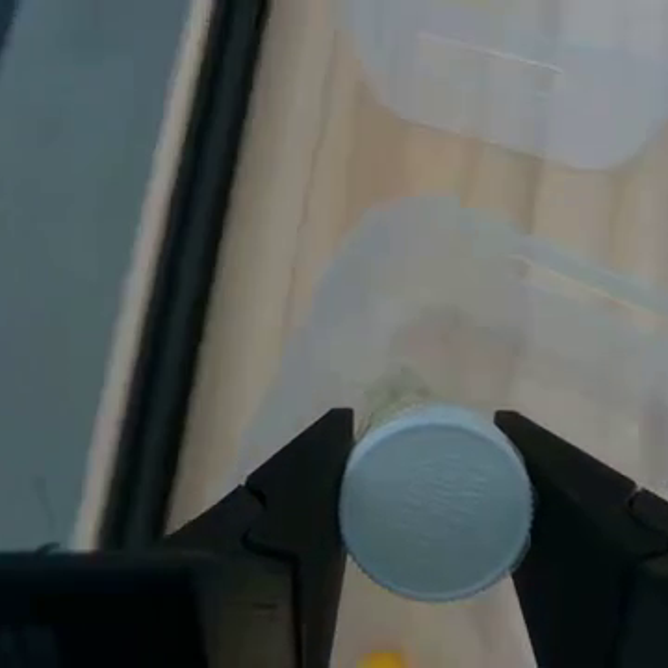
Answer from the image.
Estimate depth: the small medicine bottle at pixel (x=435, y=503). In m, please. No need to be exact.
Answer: 0.08 meters
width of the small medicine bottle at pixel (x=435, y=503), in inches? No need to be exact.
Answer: 1 inch
